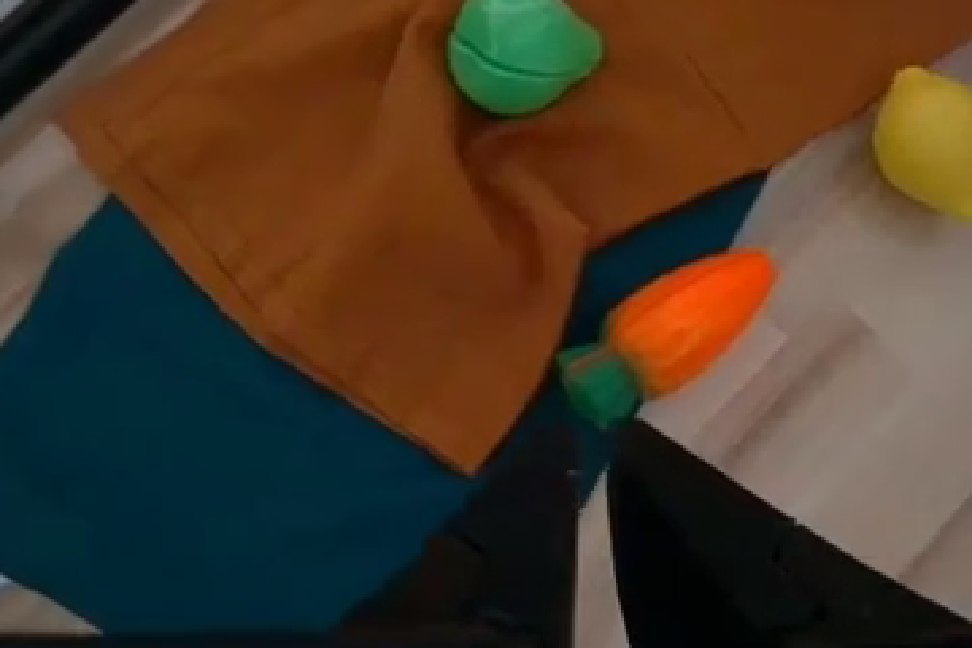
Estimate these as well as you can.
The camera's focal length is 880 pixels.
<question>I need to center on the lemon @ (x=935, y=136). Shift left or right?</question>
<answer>Right.</answer>
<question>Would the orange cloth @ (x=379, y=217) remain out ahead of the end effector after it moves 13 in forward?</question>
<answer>No.</answer>
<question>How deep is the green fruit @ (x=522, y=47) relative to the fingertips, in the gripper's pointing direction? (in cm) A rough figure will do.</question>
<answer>24 cm.</answer>
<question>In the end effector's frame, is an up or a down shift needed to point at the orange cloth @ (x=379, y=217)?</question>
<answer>Down.</answer>
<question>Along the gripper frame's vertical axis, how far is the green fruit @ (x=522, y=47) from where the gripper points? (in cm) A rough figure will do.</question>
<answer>4 cm up.</answer>
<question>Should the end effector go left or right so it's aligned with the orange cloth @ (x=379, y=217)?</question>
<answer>Left.</answer>
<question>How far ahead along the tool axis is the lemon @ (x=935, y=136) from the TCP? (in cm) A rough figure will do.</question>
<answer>24 cm.</answer>
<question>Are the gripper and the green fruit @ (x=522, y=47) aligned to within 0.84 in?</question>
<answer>No.</answer>
